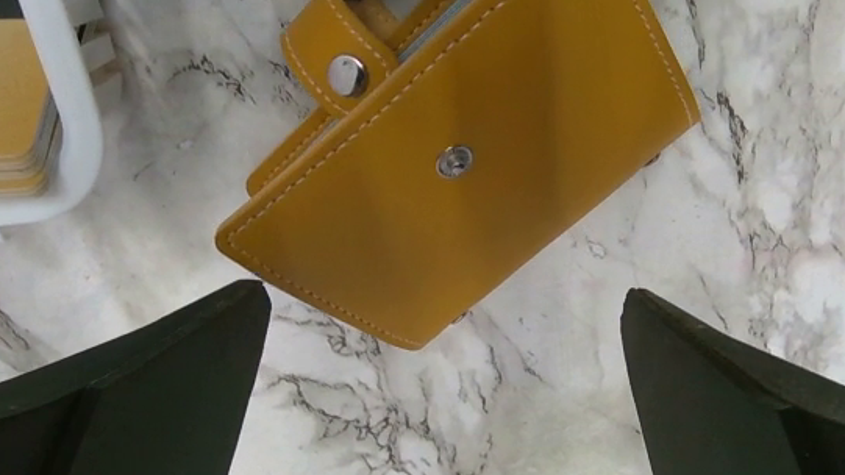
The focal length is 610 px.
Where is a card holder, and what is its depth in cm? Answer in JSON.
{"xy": [461, 128], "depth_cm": 13.0}
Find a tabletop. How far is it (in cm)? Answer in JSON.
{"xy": [773, 222], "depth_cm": 19.6}
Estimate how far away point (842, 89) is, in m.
0.179
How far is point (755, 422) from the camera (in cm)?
8.1
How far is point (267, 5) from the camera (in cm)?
15.3
